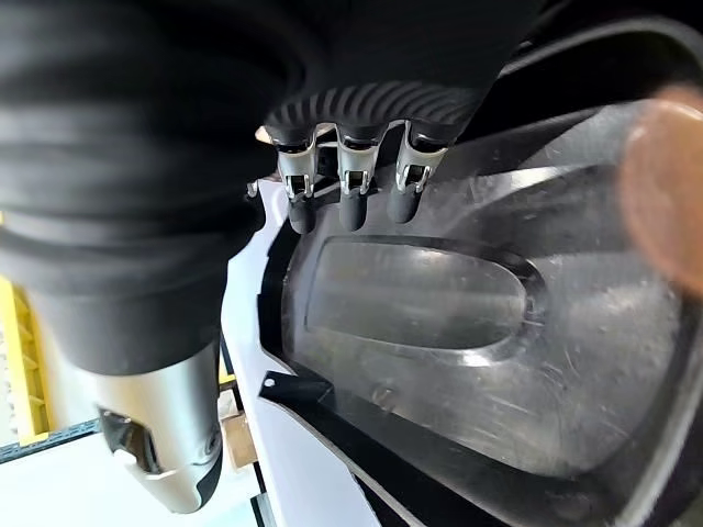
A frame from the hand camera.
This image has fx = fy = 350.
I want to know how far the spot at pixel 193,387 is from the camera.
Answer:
7.6 cm
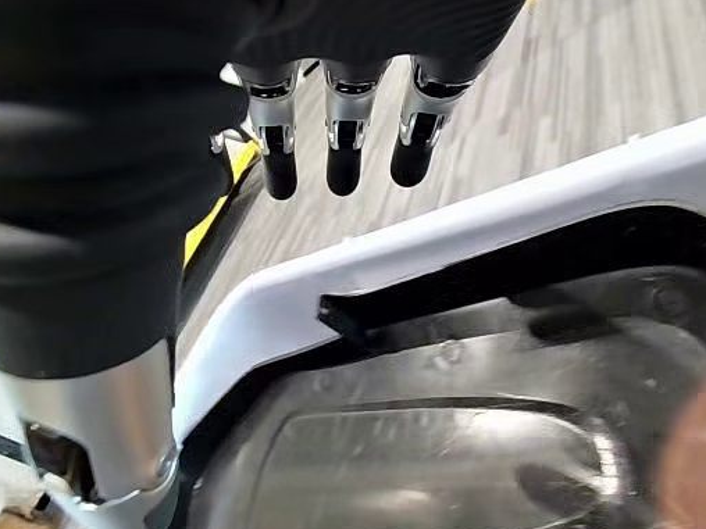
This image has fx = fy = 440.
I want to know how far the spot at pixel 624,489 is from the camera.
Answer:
13.8 cm
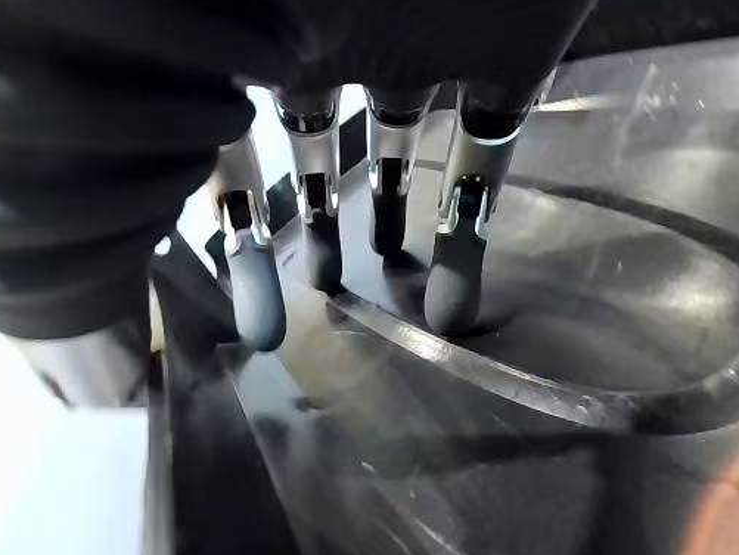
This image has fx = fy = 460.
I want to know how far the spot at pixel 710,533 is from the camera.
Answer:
7.5 cm
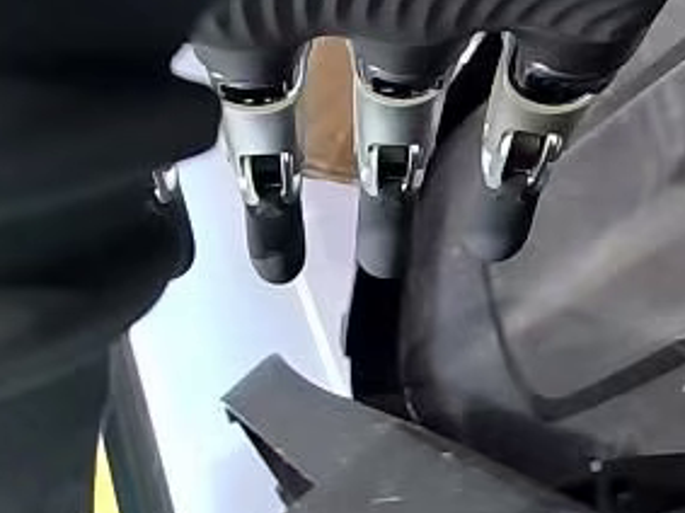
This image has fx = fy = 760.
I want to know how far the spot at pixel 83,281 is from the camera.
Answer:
6.0 cm
